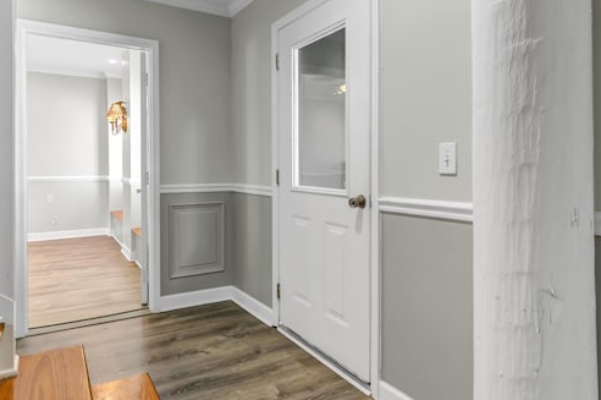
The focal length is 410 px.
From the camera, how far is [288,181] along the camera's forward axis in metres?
2.65

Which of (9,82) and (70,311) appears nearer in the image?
(9,82)

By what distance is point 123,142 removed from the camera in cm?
508

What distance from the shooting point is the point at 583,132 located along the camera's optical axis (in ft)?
3.35

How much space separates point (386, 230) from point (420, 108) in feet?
1.86

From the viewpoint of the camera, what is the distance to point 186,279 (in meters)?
3.27

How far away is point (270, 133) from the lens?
283 centimetres

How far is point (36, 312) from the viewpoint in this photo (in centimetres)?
308

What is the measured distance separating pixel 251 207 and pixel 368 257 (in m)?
1.39

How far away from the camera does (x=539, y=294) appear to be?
1.02 metres

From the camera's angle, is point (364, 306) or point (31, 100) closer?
point (364, 306)

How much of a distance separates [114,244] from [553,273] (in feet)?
18.7

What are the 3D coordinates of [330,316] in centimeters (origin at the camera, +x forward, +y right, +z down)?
(230, 17, 64)

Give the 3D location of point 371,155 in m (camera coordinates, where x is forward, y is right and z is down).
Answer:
(1.94, 0.34, -0.21)

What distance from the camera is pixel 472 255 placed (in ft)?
4.98

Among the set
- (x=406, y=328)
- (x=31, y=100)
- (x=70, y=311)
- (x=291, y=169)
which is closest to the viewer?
(x=406, y=328)

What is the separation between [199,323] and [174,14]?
2.34 m

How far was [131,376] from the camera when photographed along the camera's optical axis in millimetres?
2168

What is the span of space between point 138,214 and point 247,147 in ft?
6.17

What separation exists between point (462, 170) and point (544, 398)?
0.78 meters

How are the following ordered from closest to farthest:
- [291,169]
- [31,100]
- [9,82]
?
1. [9,82]
2. [291,169]
3. [31,100]

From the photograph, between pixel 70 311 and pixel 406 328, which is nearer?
pixel 406 328

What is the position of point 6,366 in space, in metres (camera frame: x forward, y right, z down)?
(1.38, -0.98, 0.55)
